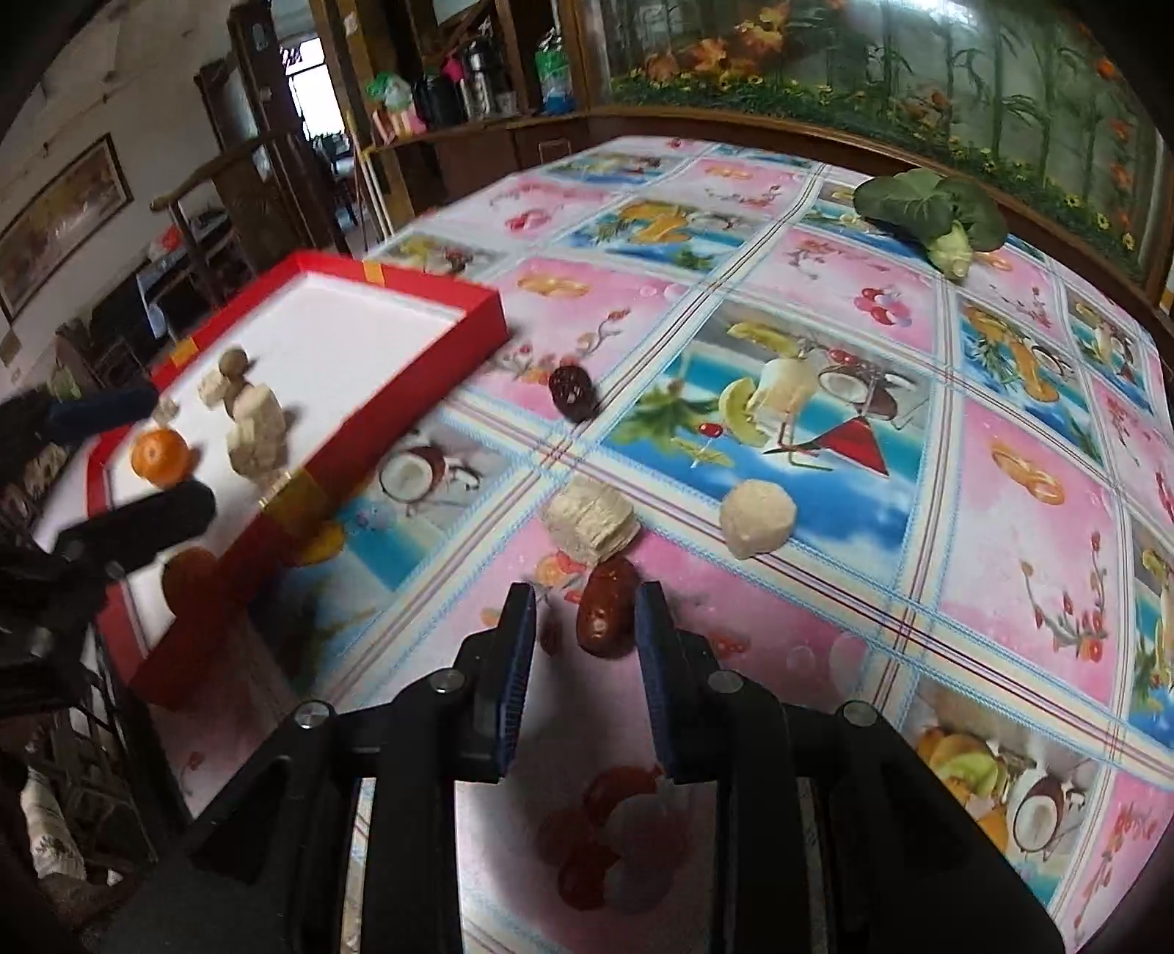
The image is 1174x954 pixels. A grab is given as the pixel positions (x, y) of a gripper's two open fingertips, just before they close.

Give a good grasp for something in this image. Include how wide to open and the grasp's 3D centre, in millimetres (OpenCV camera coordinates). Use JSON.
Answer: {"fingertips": [[528, 409], [621, 392]], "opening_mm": 41, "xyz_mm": [-3, -35, 189]}

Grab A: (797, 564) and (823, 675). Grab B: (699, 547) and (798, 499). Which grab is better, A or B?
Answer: B

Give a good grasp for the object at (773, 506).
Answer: [[690, 501], [817, 547]]

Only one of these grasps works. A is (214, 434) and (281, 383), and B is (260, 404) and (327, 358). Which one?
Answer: A

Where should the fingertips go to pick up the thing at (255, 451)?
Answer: [[224, 457], [314, 392]]

